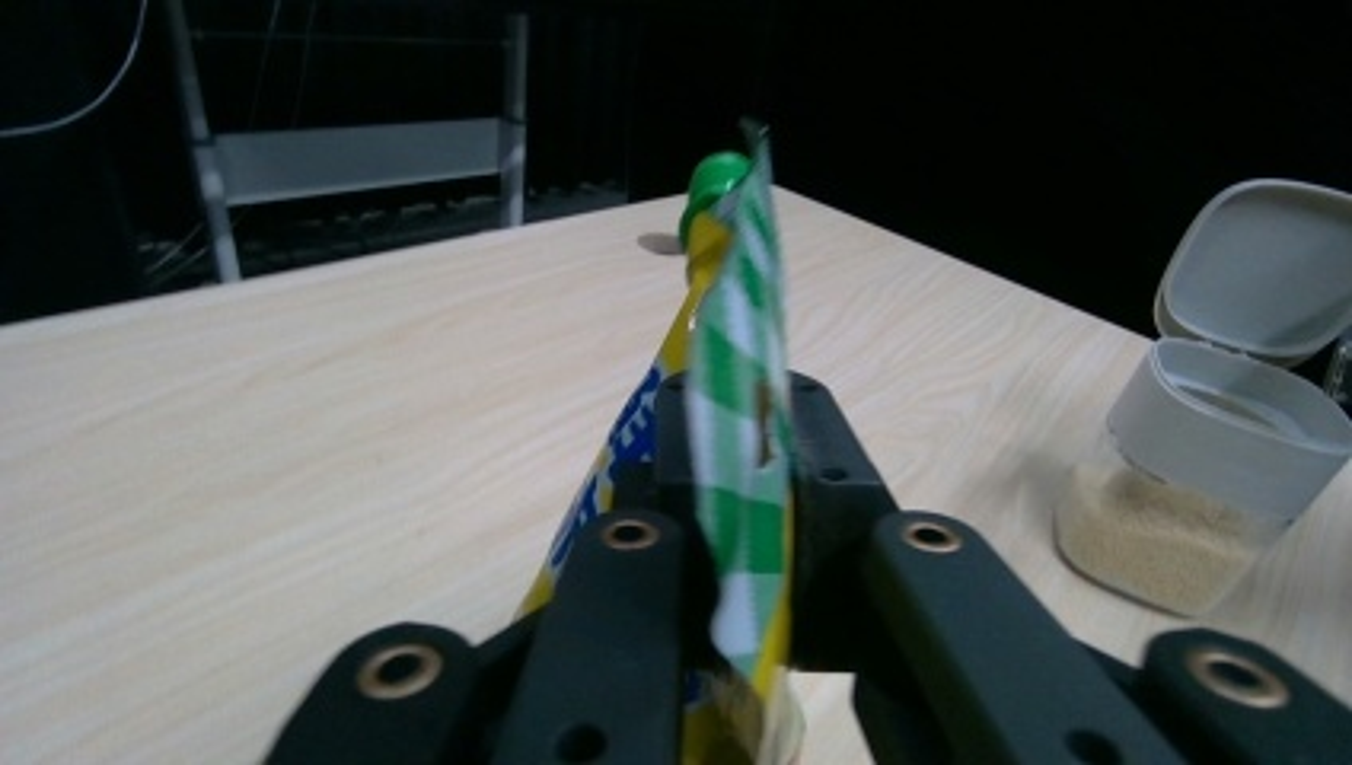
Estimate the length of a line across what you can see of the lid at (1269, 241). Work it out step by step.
Real size ≈ 7.6 cm
Edges: (1244, 348), (1284, 184)
Apparent size = √((1284 - 1244)² + (348 - 184)²) = 169 px
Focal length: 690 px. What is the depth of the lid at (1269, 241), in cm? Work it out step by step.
Depth = focal length · real size / apparent size = 690 · 7.6 / 169 = 31.0 cm
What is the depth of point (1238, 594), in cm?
33.8
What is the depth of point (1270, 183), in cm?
29.9
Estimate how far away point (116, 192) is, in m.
1.135
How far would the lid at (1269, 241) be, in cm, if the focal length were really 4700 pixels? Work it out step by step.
Depth = focal length · real size / apparent size = 4700 · 7.6 / 169 = 211.4 cm
